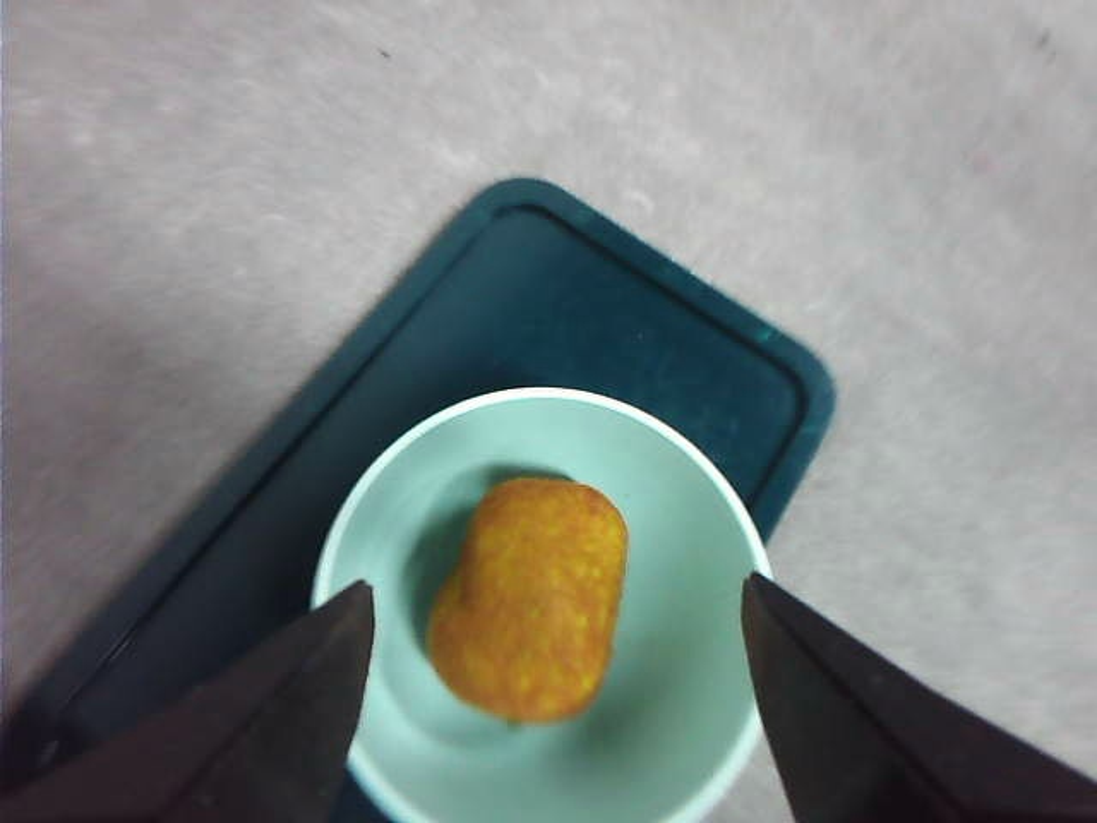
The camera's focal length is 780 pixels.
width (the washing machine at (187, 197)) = Can't see any washing machine
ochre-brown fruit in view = Yes
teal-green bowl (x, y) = (695, 568)
